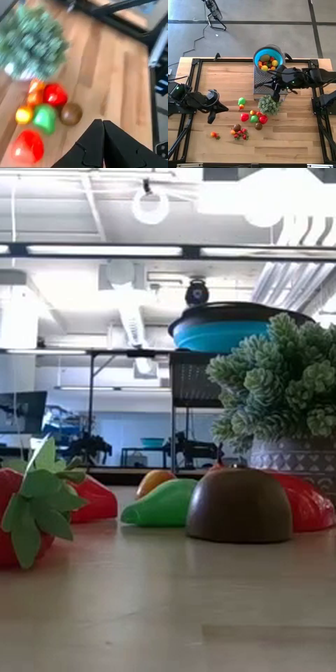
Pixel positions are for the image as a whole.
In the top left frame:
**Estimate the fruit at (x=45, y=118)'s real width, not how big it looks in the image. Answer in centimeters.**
roughly 4.4 centimeters

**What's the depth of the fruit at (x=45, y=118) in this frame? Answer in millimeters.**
roughly 369 millimeters

